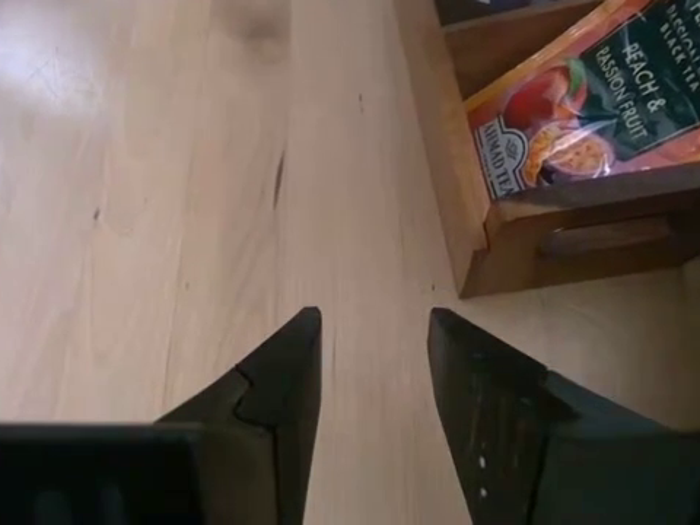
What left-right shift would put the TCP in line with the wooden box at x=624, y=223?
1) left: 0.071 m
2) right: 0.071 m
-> 2)
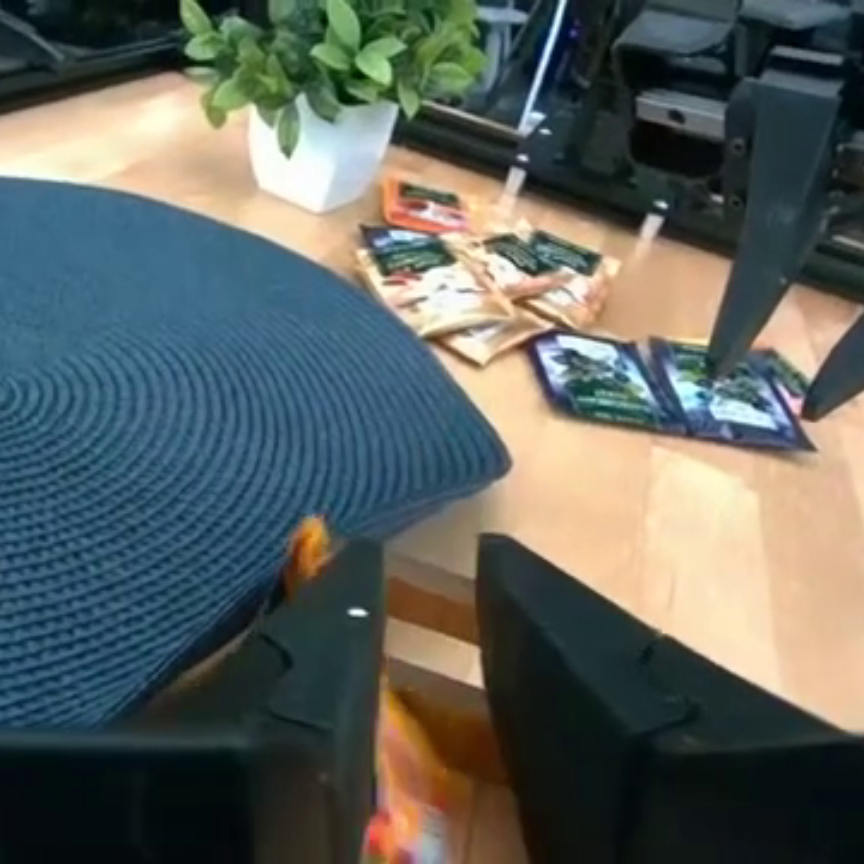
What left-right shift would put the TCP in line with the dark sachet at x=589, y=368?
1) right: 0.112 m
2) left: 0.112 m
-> 1)
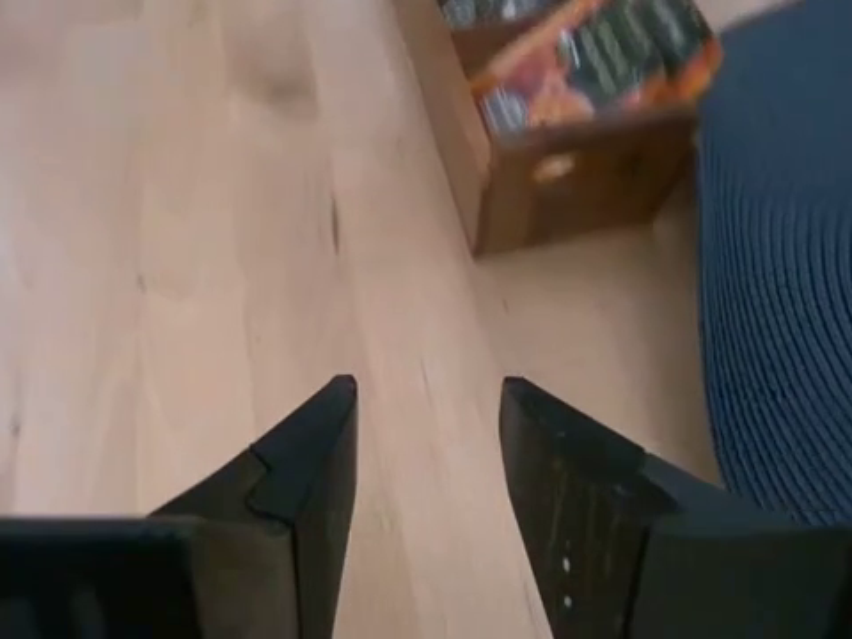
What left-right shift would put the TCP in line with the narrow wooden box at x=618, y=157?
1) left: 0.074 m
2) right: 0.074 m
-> 2)
